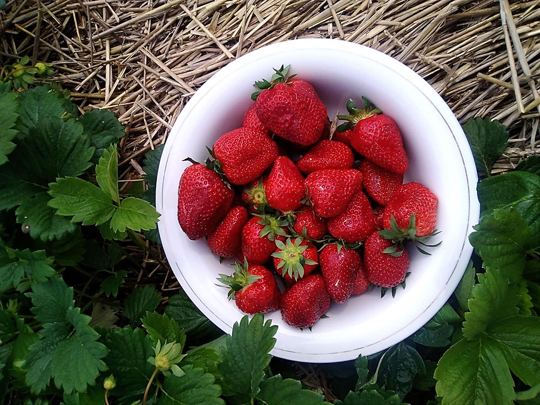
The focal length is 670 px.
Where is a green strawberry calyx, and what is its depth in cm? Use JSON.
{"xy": [405, 236], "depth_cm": 43.3}
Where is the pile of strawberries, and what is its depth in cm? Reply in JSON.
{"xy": [305, 202], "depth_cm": 44.7}
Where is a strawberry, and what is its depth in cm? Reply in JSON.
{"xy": [290, 108], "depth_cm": 42.9}
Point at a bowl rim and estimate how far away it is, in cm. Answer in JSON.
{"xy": [444, 116], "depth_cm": 42.0}
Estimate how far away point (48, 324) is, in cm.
44.5
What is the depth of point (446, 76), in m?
0.49
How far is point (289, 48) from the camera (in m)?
0.44
